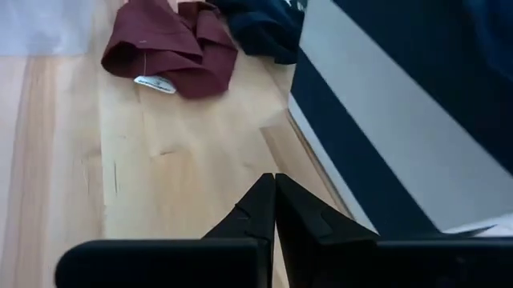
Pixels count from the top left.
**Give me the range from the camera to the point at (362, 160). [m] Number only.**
0.239

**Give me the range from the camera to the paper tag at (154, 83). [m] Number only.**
0.332

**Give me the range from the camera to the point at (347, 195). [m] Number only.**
0.274

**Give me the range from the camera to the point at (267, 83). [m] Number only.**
0.388

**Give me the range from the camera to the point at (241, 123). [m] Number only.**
0.330

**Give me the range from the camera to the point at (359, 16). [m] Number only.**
0.200

